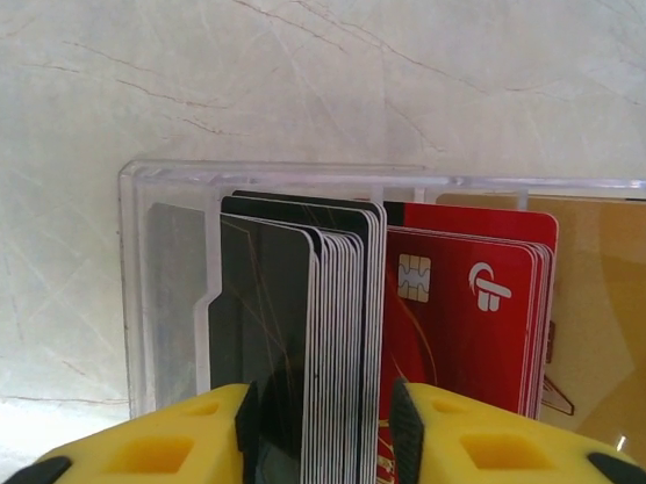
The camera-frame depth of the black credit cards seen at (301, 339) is 8.5 cm.
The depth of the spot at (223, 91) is 12.8 cm.
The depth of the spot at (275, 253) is 8.9 cm.
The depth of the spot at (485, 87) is 16.1 cm.
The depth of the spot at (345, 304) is 8.5 cm.
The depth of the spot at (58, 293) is 12.1 cm.
